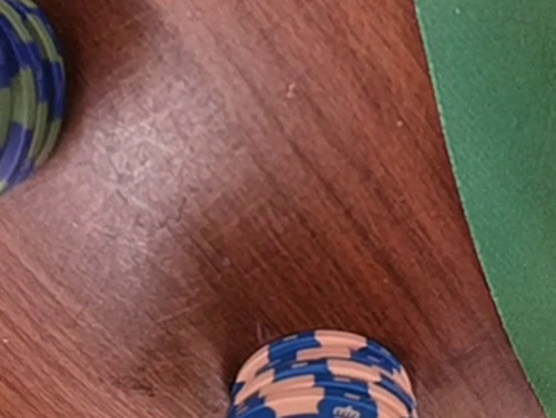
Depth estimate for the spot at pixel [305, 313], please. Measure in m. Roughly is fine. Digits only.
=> 0.10
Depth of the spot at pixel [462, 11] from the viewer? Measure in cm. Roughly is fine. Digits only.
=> 8
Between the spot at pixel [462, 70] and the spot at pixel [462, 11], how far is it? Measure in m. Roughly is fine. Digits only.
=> 0.01
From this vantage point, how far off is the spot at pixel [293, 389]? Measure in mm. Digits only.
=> 88
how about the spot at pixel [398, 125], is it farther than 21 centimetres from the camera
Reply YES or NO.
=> NO
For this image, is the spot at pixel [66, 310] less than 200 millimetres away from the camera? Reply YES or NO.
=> YES
